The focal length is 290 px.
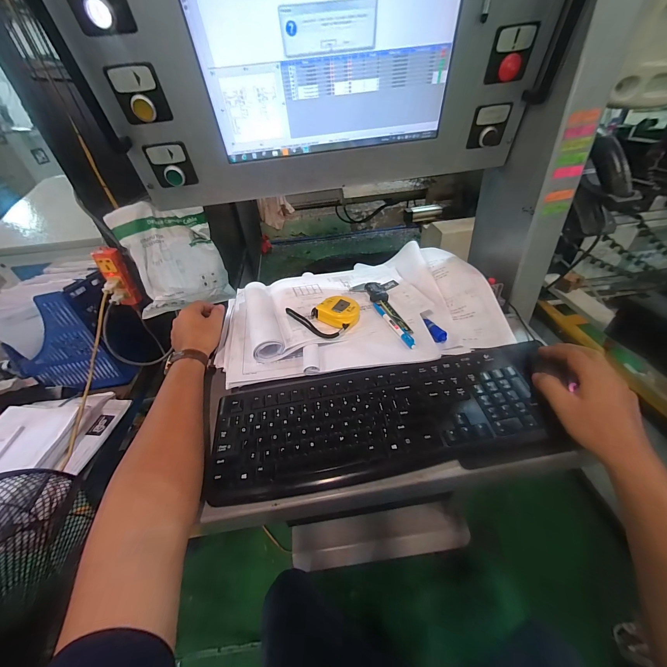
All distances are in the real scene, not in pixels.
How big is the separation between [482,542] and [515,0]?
1.445 metres

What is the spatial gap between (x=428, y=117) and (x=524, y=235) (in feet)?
0.852

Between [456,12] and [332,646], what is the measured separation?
1.653 meters

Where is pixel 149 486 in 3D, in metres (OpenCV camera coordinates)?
(-0.197, 0.164, 0.309)

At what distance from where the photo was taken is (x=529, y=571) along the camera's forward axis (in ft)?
3.200

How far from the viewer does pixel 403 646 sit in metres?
1.009

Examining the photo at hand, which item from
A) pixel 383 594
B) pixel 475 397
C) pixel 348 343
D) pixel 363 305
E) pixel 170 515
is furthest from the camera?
pixel 383 594

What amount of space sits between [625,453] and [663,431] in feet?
2.960

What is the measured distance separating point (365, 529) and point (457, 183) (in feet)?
7.191

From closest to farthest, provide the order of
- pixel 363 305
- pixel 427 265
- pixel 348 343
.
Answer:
pixel 348 343 → pixel 363 305 → pixel 427 265

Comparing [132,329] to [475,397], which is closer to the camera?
[475,397]

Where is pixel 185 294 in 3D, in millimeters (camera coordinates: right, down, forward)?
(-369, -98, 717)

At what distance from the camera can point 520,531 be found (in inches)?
40.09

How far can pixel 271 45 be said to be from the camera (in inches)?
14.55

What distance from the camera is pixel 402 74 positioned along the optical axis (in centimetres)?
41.3

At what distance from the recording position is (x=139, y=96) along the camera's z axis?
370mm

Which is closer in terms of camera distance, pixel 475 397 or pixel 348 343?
pixel 475 397

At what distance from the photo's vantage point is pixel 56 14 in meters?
0.319

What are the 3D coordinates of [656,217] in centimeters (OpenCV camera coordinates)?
(196.4, -70.3, 175.2)

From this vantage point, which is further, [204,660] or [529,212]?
[204,660]

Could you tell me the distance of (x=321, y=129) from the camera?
0.446 metres

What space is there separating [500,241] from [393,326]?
0.298 metres

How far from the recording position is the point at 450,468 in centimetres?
35.2
